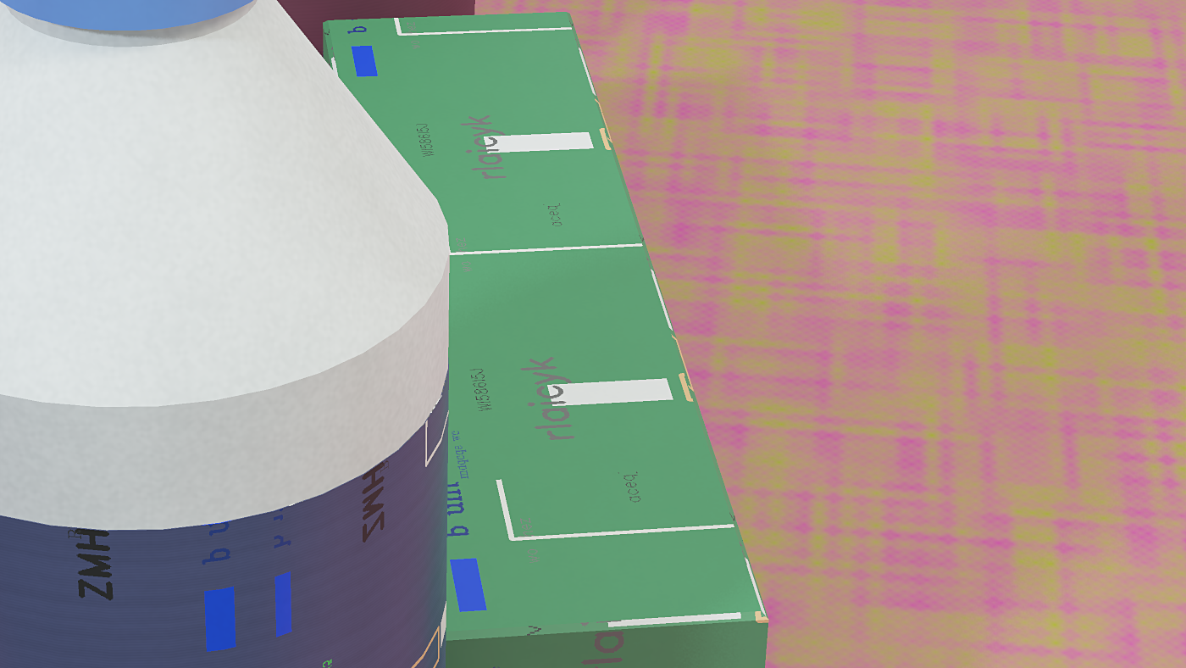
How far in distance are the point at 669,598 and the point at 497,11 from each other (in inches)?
9.72

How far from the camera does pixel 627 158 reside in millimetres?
573

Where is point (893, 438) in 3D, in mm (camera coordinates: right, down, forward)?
(47, 16, 497)

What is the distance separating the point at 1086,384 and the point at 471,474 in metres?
0.14

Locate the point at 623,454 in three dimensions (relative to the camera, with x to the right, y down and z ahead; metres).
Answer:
(0.004, 0.016, 0.424)

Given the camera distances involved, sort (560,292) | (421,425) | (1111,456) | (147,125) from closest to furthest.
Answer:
1. (147,125)
2. (421,425)
3. (560,292)
4. (1111,456)

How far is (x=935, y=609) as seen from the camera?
1.506ft

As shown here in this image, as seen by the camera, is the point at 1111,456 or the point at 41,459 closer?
the point at 41,459

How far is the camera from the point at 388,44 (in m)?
0.53

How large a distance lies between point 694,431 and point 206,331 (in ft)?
0.42

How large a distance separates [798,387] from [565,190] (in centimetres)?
5.4

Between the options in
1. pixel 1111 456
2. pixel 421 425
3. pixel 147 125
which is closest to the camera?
pixel 147 125

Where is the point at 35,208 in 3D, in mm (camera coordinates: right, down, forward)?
(-55, -12, 311)

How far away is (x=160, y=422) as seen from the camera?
31.1 centimetres

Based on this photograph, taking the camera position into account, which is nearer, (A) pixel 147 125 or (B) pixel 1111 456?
(A) pixel 147 125

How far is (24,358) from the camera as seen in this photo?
1.019ft

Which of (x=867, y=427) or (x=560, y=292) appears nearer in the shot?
(x=560, y=292)

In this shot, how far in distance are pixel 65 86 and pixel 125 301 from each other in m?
0.02

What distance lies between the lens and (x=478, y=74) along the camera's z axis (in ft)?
1.70

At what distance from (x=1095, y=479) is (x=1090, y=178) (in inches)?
3.85

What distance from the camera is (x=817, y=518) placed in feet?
1.57

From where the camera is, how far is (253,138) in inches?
12.42

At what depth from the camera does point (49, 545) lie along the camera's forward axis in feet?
1.05
